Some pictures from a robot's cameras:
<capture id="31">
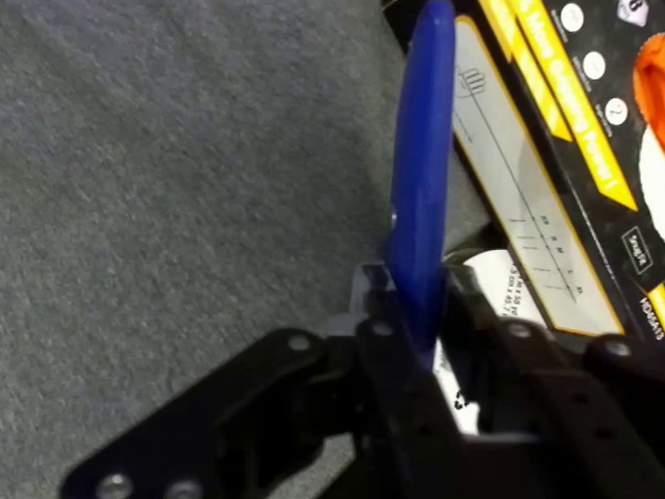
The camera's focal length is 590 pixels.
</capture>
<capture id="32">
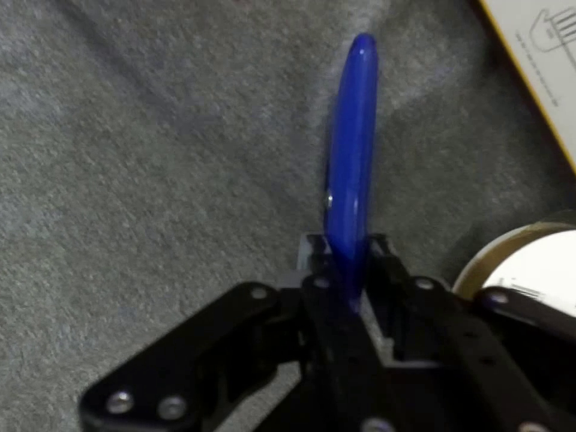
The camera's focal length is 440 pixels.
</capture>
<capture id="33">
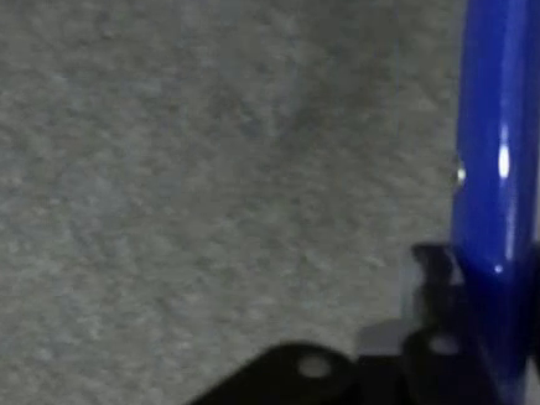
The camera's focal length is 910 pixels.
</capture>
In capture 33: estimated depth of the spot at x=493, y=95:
6.2 inches
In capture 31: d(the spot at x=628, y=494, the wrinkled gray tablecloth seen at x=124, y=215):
9.4 inches
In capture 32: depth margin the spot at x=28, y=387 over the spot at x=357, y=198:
2.2 inches
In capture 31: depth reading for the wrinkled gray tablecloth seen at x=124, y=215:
10.5 inches
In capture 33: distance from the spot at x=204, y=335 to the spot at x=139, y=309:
0.8 inches
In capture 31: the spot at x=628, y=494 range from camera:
3.0 inches
